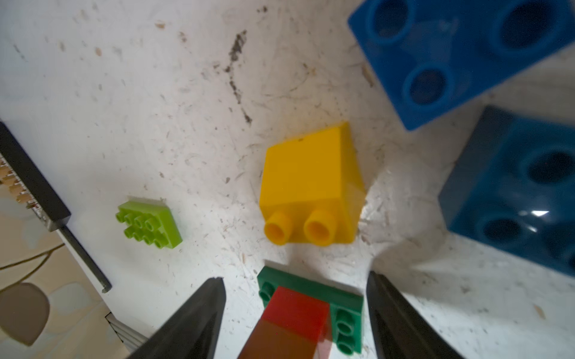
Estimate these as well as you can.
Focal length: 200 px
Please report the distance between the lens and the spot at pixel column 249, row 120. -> About 10.0cm from the camera.
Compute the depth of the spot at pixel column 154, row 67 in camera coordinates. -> Roughly 11.4cm.
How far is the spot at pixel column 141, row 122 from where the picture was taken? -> That's 13.6cm.
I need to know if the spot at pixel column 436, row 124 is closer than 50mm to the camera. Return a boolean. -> false
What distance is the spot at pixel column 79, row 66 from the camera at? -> Roughly 14.3cm.
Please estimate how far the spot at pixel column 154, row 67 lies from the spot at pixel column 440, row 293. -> 18.1cm or so.
